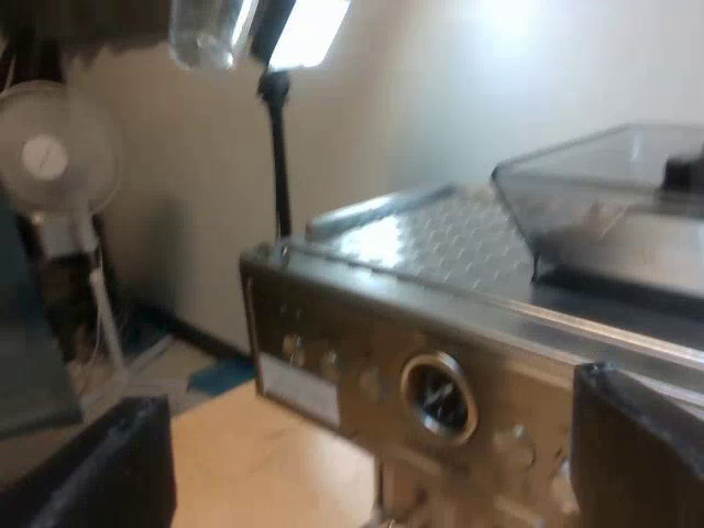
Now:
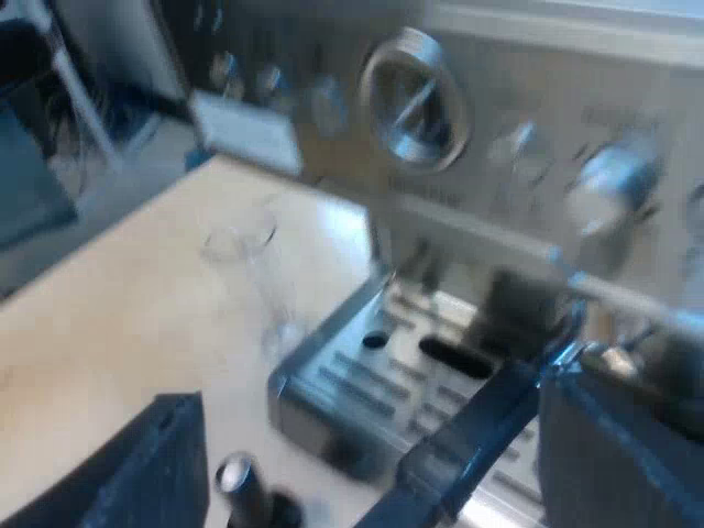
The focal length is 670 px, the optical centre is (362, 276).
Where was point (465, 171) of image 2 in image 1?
[473, 450]
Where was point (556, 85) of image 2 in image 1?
[541, 404]
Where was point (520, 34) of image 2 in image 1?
[518, 368]
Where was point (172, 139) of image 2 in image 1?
[180, 360]
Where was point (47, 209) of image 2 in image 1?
[55, 413]
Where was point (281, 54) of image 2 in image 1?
[342, 343]
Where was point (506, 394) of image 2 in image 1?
out of view
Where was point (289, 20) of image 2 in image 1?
[354, 323]
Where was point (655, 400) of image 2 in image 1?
out of view
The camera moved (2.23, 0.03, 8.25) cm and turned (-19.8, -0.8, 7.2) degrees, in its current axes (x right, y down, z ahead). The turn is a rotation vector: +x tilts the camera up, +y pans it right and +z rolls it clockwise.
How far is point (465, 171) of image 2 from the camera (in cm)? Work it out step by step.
Match in image 1: (473, 450)
Lens distortion: small
Without the rotation = (473, 450) rotated by (19.8, 0.8, -7.2) degrees = (486, 200)
Shift in y = 200 - 171 = 29 px
Pixels from centre = 200 - 276 = -76 px
Depth = (focal length · move down - pixels from centre · move ahead) / shift = (670 · 0.03 - (-76) · 8.25) / 29 = (20.1 - (-627)) / 29 = 647.1 / 29 = 22.3 cm
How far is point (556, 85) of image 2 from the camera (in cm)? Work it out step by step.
Match in image 1: (541, 404)
Lens distortion: small
Without the rotation = (541, 404) rotated by (19.8, 0.8, -7.2) degrees = (551, 146)
Shift in y = 146 - 85 = 61 px
Pixels from centre = 146 - 276 = -130 px
Depth = (focal length · move down - pixels from centre · move ahead) / shift = (670 · 0.03 - (-130) · 8.25) / 61 = (20.1 - (-1072.5)) / 61 = 1092.6 / 61 = 17.9 cm
